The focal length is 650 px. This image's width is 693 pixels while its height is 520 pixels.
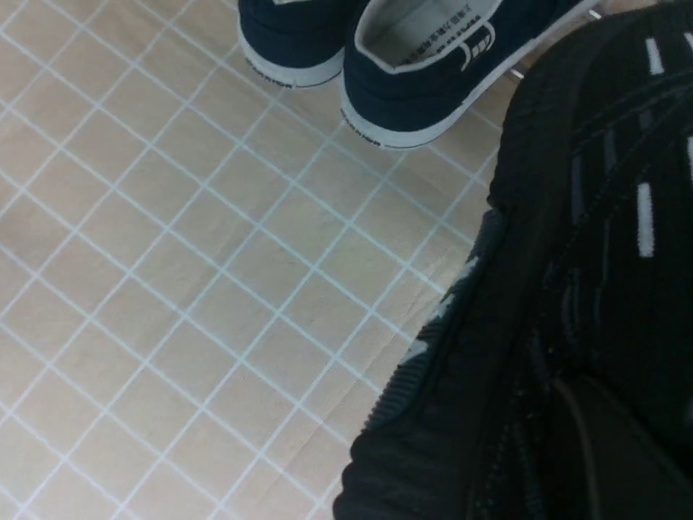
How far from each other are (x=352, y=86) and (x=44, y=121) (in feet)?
0.823

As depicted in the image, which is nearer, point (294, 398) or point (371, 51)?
point (371, 51)

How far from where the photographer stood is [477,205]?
1.467 ft

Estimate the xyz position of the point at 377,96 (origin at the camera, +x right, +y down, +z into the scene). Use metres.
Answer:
(0.016, -0.082, 0.330)

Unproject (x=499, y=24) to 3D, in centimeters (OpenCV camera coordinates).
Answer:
(7.6, -11.8, 33.2)

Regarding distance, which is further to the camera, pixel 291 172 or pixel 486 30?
pixel 291 172

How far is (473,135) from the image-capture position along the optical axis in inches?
17.96

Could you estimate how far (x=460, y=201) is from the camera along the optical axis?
17.61 inches

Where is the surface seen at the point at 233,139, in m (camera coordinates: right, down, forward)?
(-0.079, -0.085, 0.457)

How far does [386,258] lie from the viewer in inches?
17.35

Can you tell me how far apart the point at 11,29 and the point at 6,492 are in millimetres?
326

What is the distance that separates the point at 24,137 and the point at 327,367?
269 millimetres

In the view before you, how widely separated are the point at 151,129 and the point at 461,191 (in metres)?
0.221

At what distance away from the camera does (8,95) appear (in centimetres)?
46.5

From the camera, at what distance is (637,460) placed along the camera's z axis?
0.093m

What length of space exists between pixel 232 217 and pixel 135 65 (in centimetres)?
13.5

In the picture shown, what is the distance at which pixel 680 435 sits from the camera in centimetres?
9.9

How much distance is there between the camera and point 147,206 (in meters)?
0.448

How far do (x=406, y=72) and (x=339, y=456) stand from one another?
24.0 cm

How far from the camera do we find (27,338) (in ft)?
1.424
